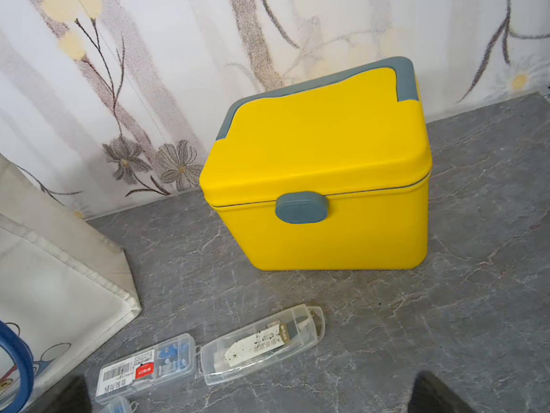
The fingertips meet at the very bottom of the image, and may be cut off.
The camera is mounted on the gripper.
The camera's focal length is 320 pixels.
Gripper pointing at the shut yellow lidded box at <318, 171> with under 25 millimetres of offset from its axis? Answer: no
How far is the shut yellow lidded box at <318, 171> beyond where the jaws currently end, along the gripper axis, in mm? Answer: about 195 millimetres
